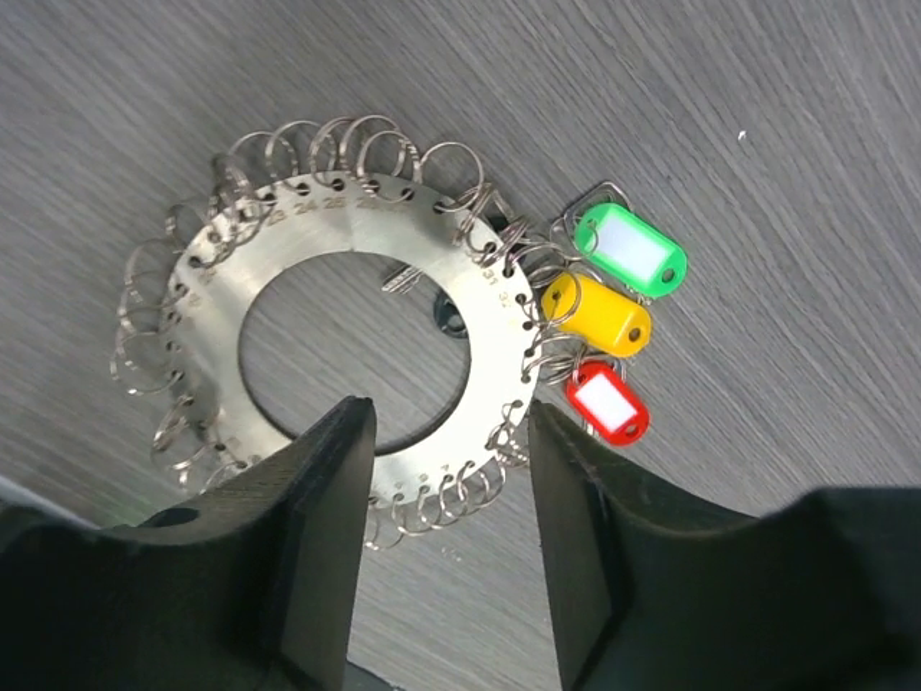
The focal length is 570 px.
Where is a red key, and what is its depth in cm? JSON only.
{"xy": [599, 395], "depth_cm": 23.0}
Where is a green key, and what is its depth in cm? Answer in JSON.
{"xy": [615, 238], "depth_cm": 20.4}
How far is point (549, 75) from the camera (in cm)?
18.2
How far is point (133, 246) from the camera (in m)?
0.187
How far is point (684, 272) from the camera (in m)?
0.214
